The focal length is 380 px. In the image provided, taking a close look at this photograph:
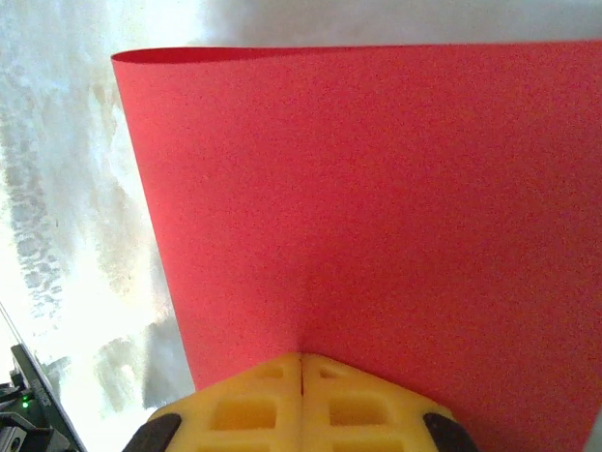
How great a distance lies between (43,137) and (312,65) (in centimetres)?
20.0

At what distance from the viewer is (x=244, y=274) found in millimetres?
95

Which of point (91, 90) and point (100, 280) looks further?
point (100, 280)

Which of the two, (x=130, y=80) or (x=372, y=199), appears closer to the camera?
(x=372, y=199)

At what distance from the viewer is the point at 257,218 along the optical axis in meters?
0.09

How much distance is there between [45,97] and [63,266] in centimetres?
10.1

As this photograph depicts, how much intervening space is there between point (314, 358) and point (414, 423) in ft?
0.10

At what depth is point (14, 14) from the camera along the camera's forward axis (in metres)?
0.19

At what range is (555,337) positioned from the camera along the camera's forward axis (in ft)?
0.17

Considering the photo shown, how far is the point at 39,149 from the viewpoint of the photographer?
0.709 ft

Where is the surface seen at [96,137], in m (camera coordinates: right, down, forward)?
(-0.084, -0.036, 0.155)

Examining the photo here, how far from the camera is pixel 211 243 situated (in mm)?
101

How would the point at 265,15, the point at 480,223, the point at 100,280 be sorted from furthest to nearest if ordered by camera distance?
the point at 100,280
the point at 265,15
the point at 480,223

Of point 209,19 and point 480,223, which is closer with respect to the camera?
point 480,223

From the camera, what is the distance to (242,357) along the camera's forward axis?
0.11 metres

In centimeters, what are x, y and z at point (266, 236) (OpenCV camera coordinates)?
(-0.8, 0.2, 8.6)

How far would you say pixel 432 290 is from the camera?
0.204 feet

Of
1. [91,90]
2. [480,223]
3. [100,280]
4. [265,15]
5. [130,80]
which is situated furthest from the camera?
[100,280]

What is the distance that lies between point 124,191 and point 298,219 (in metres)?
0.10

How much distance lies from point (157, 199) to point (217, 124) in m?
0.04

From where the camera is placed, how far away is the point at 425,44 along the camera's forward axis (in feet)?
0.19

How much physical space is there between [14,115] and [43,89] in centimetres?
7.3

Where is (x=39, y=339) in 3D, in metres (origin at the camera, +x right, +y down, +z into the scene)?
(-0.242, 0.105, 0.345)
